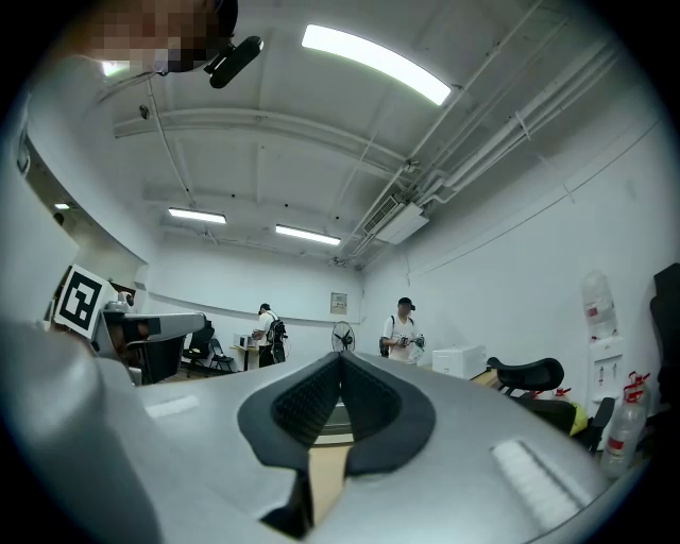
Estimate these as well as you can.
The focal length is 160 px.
How far into the scene is the surface at x=350, y=299, counting from the camera?
around 4.39 metres

How far away from the viewer does the surface at x=209, y=301 sit?
around 3.08 metres

Find the distance between the surface at x=209, y=301 and the surface at x=350, y=299.
around 3.54 metres

For my depth test, please say which of the surface at x=354, y=166 and the surface at x=220, y=266 is the farther object.
the surface at x=220, y=266

